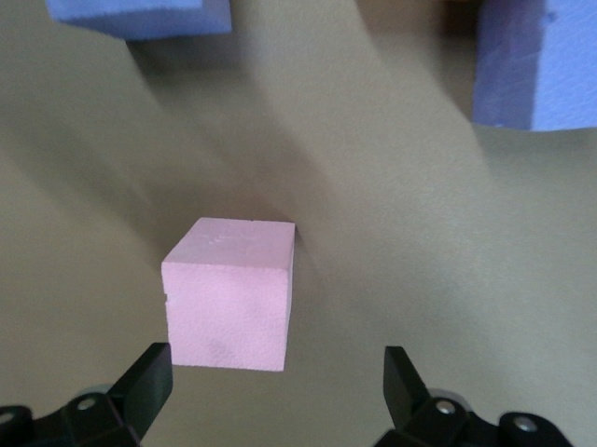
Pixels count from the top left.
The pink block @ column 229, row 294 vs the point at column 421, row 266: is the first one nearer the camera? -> yes
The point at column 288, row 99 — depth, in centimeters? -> ~20.0cm
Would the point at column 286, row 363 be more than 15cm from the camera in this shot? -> yes
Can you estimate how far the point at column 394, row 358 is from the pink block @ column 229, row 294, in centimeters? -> ~7.9cm
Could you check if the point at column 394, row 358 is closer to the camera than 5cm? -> no
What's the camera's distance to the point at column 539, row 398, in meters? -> ~0.269m
